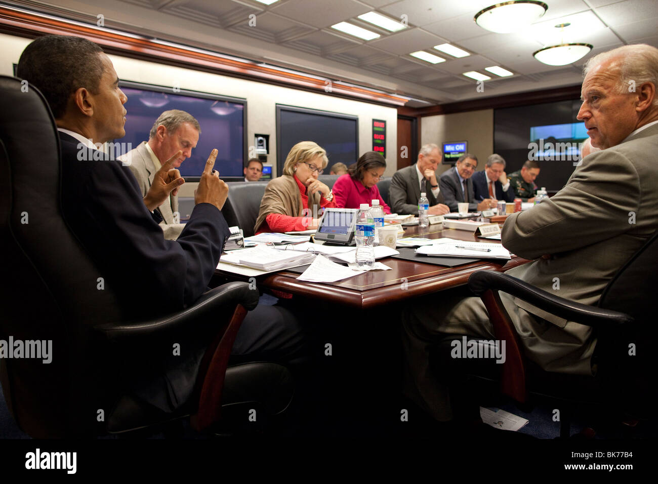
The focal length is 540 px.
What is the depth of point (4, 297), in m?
1.124
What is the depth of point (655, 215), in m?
1.318
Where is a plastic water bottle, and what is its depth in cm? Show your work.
Position in the image: (364, 238)
Endpoints: (364, 203), (365, 268)
Span in pixels = √((365 − 364)² + (268 − 203)²) = 65 px
Real span ≈ 21.4 cm
Distance from the camera = focal length × real span / span in pixels = 540 × 21.4 / 65 = 177.8 cm
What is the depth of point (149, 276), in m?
1.182
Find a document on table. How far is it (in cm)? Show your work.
Position in the image: (466, 250)
Endpoints: (416, 249), (508, 251)
Span in pixels = √((508 − 416)² + (251 − 249)²) = 92 px
Real span ≈ 31.3 cm
Distance from the camera = focal length × real span / span in pixels = 540 × 31.3 / 92 = 183.7 cm
